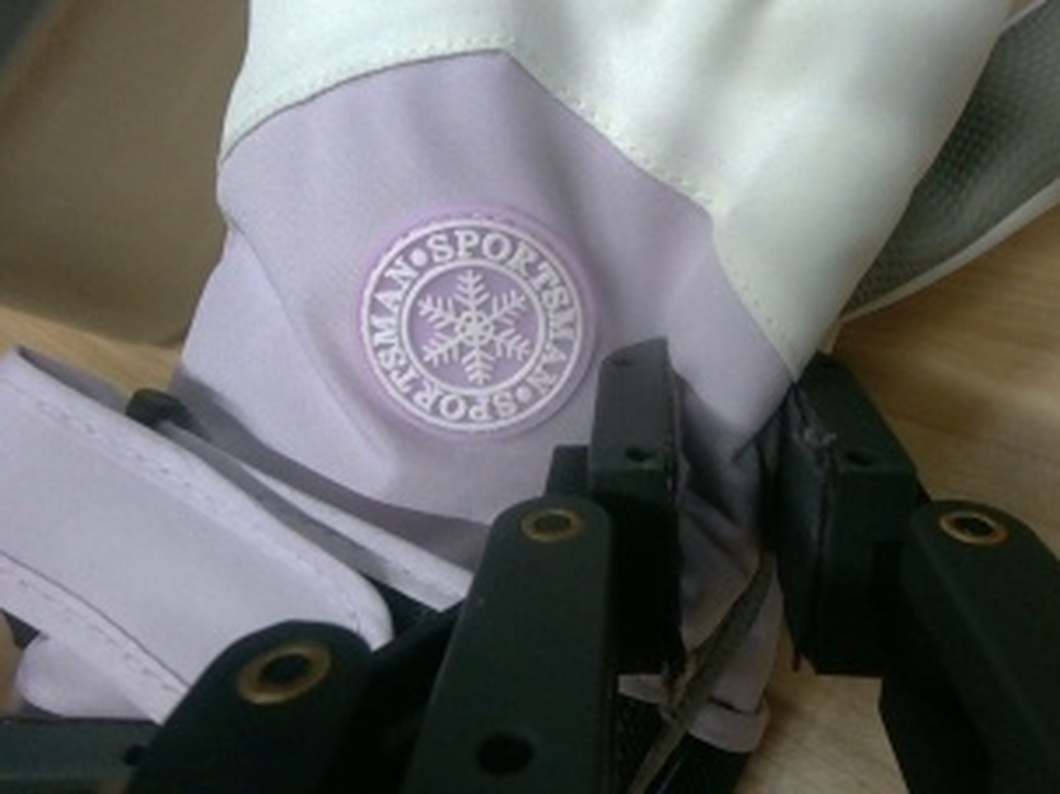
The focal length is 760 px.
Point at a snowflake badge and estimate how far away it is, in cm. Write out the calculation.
Location: (477, 323)
Endpoints: (363, 351), (577, 298)
Size in the image = sqrt((577 - 363)^2 + (351 - 298)^2) = 220 px
Real size ≈ 2.6 cm
Distance from the camera = focal length * real size / size in the image = 760 * 2.6 / 220 = 9.0 cm
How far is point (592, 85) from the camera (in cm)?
8.5
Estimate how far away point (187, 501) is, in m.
0.086
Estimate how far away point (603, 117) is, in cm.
8.5
